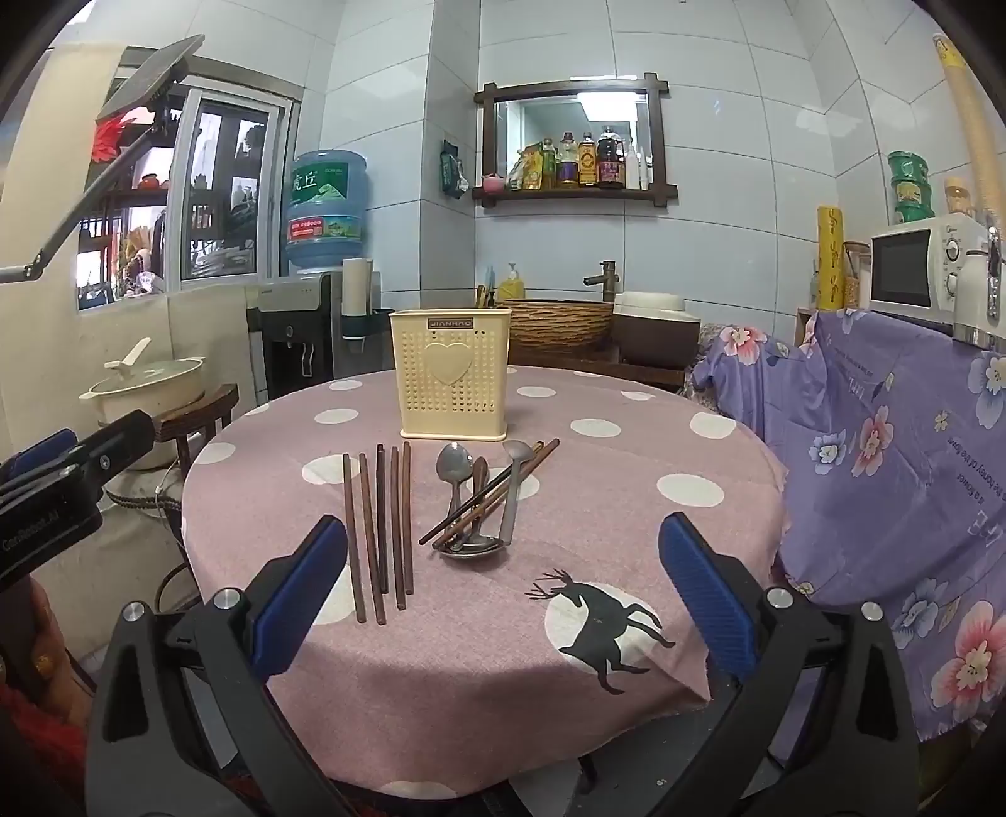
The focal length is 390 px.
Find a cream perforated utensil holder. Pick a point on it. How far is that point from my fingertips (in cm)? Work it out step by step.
Where the fingertips would meet: pixel (504, 514), depth ≈ 12.9 cm
Cream perforated utensil holder: pixel (448, 352), depth ≈ 44.0 cm
Forward = object depth − fingertip depth = 44.0 − 12.9 = 31.1 cm
Right of the fingertips ≈ -6.1 cm
Down from the fingertips ≈ -9.9 cm
Distance = √(forward² + right² + down²) = √(31.1² + (-6.1)² + (-9.9)²) = 33.2 cm
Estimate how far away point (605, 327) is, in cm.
107.6
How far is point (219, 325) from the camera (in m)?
0.956
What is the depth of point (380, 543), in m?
0.270
